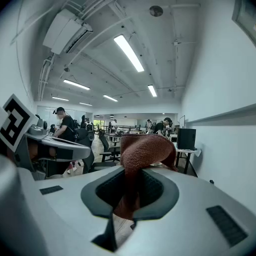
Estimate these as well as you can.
Taking depth into account, the spot at pixel (179, 82) and the cloth near (142, 150) are 3.86 m apart.
Taking depth into account, the spot at pixel (123, 141) and the spot at pixel (193, 66) are 2.92 m apart.
Taking depth into account, the spot at pixel (156, 137) and the spot at pixel (183, 96) are 4.49 m apart.
Taking depth into account, the spot at pixel (157, 68) and the spot at pixel (100, 158) are 3.99 m apart.
The depth at the cloth near (142, 150) is 0.10 m.
